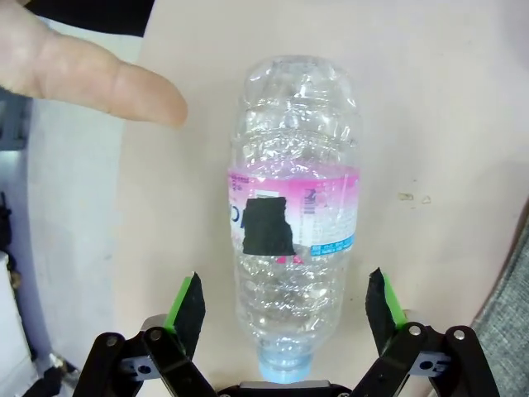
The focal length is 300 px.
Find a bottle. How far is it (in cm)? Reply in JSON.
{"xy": [294, 169], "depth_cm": 11.0}
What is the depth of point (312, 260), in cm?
12.1
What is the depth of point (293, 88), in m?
0.105
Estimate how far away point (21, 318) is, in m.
1.413
